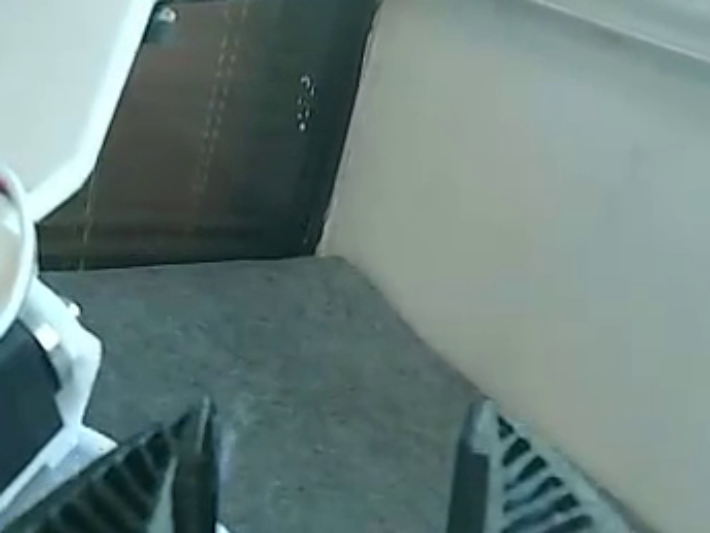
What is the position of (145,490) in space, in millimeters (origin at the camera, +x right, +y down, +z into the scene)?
(-24, 26, 106)

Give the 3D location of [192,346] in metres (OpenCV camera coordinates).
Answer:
(-0.102, 0.050, 0.581)

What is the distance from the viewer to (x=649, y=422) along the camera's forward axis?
527mm

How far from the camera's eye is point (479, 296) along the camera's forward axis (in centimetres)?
62.5

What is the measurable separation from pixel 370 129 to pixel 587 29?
0.21 m

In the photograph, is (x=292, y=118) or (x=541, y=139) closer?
(x=541, y=139)

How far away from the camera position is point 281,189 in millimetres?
747

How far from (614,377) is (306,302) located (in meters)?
0.23

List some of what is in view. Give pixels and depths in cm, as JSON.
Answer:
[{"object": "pale wall", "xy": [599, 255], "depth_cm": 54.5}]

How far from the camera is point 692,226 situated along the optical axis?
19.54 inches

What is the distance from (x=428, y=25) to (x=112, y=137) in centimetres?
23.7

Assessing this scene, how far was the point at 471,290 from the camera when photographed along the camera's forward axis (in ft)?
2.07

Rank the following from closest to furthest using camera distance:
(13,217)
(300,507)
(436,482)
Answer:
(13,217) → (300,507) → (436,482)

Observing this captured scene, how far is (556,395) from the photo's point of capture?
1.898 ft

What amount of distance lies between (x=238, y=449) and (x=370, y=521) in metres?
0.08

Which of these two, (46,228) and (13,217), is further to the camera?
(46,228)

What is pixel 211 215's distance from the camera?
2.390 ft

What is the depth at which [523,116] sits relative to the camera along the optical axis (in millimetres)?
583
